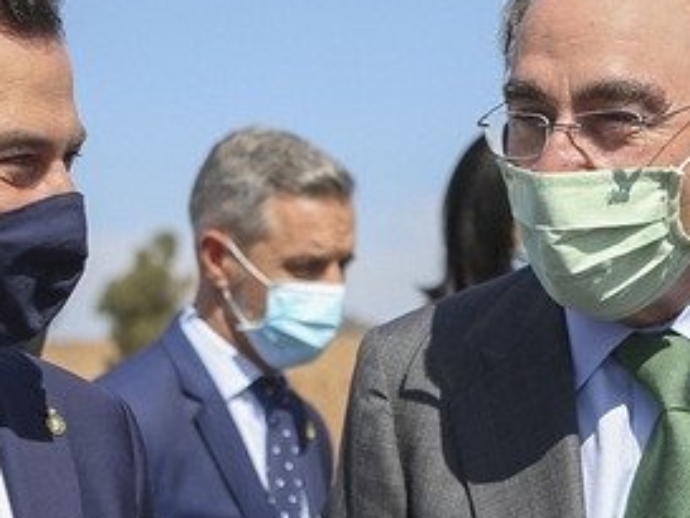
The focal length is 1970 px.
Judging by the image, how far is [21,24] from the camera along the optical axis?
294cm

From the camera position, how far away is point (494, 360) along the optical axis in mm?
3211

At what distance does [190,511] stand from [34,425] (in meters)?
2.08

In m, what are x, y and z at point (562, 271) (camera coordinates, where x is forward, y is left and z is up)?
(3.04, -0.33, -0.02)

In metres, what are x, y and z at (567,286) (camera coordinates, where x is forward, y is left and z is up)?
(3.06, -0.34, -0.04)

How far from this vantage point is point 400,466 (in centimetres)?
317

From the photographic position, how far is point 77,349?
2641 inches

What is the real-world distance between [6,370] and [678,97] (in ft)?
3.74

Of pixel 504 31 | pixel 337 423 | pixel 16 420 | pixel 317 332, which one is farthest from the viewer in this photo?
pixel 337 423

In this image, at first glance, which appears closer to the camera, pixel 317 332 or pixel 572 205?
pixel 572 205

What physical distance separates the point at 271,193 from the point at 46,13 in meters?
2.93

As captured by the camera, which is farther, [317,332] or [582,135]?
[317,332]

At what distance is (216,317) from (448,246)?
0.92 meters

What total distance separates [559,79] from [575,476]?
0.62m

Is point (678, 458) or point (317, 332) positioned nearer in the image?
point (678, 458)

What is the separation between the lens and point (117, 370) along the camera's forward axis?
18.0 ft

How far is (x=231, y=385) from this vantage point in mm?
5357

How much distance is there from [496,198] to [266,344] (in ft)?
3.24

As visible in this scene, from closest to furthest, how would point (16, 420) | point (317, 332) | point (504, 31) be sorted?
1. point (16, 420)
2. point (504, 31)
3. point (317, 332)

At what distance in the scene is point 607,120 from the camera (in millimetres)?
3159

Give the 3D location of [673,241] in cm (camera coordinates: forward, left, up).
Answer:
(310, -51, 3)

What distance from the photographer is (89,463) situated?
117 inches

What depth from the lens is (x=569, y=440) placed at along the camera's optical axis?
3.08m
